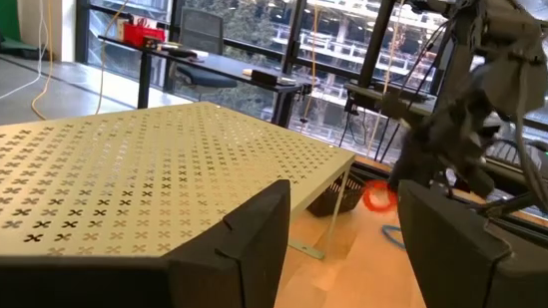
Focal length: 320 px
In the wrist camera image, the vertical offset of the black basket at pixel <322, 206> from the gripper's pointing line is 236 mm down.
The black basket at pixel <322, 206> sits 539 mm from the camera.
